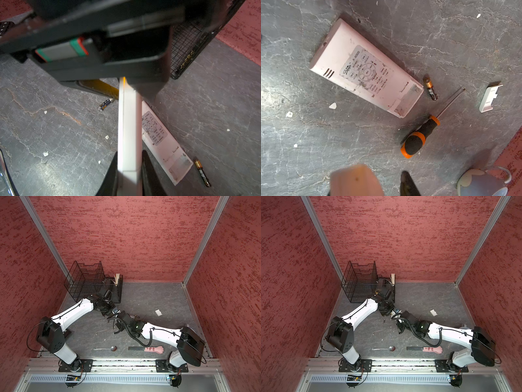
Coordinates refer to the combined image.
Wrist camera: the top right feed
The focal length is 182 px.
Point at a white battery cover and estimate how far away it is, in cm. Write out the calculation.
Location: (489, 97)
Edge pixels: (484, 112), (494, 86)
Size in the image = sqrt((494 - 484)^2 + (112 - 86)^2) = 28 px
Real size: about 5.7 cm
Depth = focal length * real size / size in the image = 182 * 5.7 / 28 = 37.1 cm
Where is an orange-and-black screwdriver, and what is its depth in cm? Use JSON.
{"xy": [417, 139], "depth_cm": 29.4}
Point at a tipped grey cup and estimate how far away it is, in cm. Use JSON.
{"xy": [480, 195], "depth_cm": 43.4}
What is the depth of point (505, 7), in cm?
28.7
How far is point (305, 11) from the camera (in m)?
0.165
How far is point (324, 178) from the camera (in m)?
0.265
